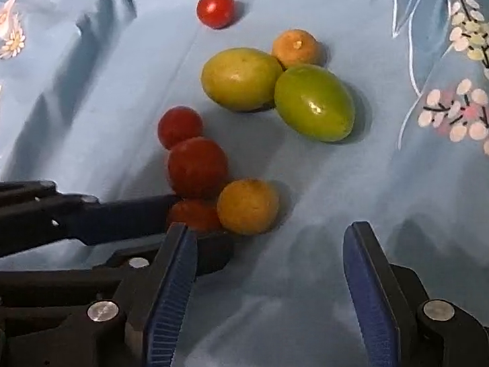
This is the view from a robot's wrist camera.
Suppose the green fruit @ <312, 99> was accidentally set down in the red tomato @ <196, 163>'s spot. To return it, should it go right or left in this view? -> right
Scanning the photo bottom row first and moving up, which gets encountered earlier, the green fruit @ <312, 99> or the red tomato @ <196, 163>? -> the red tomato
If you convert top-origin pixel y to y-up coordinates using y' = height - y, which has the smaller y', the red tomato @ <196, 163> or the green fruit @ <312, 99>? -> the red tomato
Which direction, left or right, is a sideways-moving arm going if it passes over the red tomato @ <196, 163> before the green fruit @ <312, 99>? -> right
